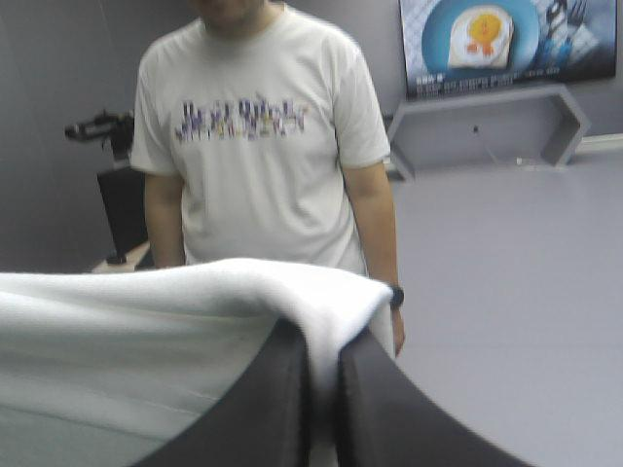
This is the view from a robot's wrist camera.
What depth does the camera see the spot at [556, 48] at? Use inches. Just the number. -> 73.3
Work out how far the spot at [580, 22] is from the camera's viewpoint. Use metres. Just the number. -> 1.819
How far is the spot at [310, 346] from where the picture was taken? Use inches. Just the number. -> 3.8
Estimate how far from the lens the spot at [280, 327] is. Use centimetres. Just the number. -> 10.4
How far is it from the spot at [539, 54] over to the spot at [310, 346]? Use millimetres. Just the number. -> 2091
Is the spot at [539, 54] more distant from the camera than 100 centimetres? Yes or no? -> yes
